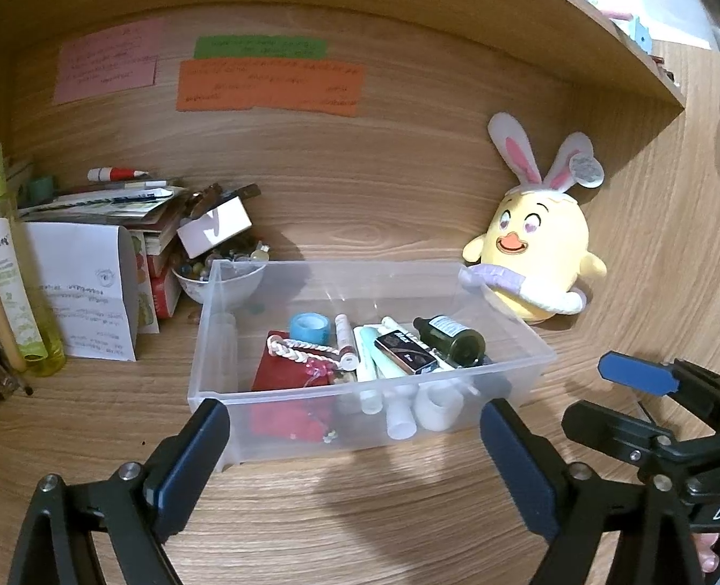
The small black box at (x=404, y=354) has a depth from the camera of 25.5cm.
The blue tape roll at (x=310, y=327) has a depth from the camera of 30.1cm.
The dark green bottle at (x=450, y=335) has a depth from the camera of 27.2cm.
